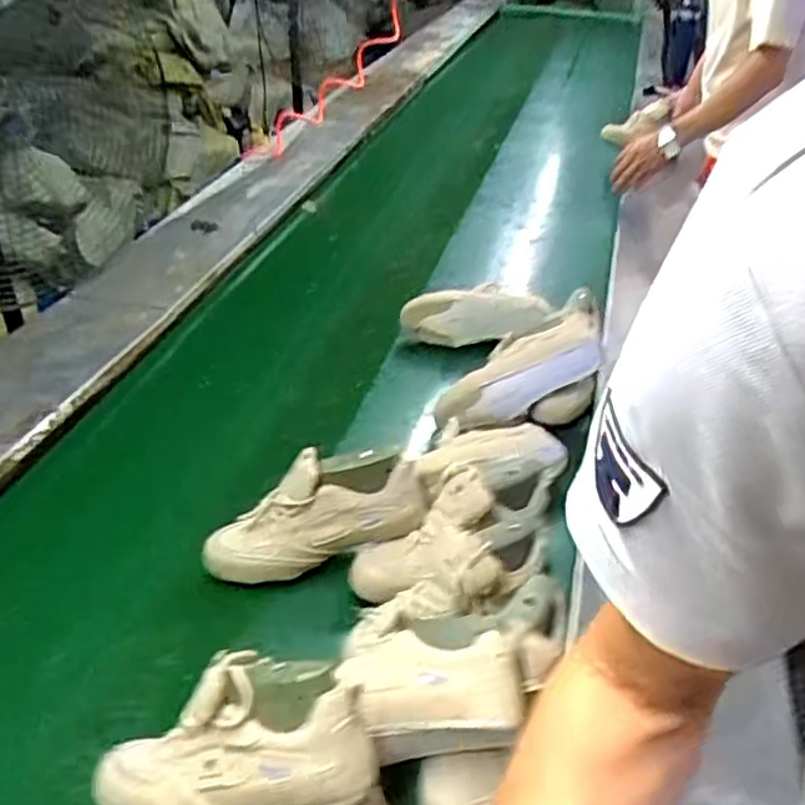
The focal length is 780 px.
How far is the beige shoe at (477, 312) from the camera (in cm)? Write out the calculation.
Edge pixels: (400, 327), (553, 307)
Physical size across the line of sight ≈ 27.7 cm
Apparent size = √((553 - 400)² + (327 - 307)²) = 154 px
Depth = focal length · physical size / apparent size = 780 · 27.7 / 154 = 140.3 cm
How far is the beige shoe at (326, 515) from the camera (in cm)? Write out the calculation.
Edge pixels: (201, 554), (415, 467)
Physical size across the line of sight ≈ 28.3 cm
Apparent size = √((415 - 201)² + (554 - 467)²) = 231 px
Depth = focal length · physical size / apparent size = 780 · 28.3 / 231 = 95.6 cm
